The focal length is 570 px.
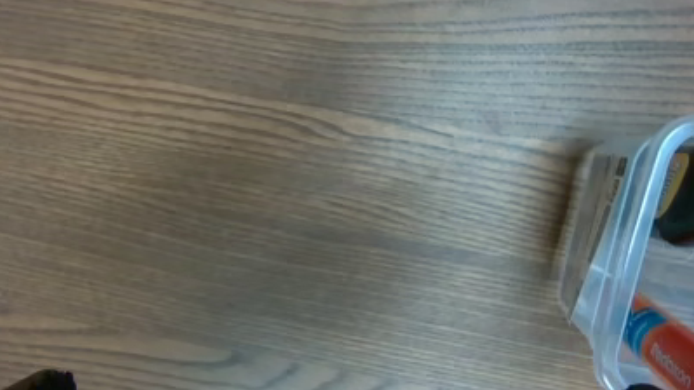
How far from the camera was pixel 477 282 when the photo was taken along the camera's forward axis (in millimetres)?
351

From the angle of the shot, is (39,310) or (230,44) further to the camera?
(39,310)

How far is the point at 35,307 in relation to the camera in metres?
0.363

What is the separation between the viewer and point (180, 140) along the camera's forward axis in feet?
1.143

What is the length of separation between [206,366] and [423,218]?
169mm

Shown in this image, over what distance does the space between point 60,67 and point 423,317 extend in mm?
274

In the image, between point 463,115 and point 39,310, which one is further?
point 39,310

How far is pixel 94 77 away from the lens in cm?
34.7

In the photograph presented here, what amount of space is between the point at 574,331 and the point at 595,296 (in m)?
0.097

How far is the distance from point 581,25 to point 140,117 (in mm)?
271

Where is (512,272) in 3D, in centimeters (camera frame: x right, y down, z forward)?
(10.2, 4.8, 35.0)

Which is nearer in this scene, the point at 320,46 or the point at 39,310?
the point at 320,46

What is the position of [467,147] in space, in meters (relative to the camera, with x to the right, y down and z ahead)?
(0.073, -0.029, 0.343)

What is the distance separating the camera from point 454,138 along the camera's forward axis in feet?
1.123

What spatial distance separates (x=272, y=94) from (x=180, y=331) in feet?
0.531

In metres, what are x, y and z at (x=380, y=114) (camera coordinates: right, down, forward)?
(0.020, -0.049, 0.342)

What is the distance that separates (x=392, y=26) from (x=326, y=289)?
0.165 m

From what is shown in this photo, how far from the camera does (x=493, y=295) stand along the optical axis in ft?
1.153

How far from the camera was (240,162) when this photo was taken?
0.349m

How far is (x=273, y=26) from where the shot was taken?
33.9cm

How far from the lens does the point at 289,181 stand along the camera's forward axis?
13.73 inches
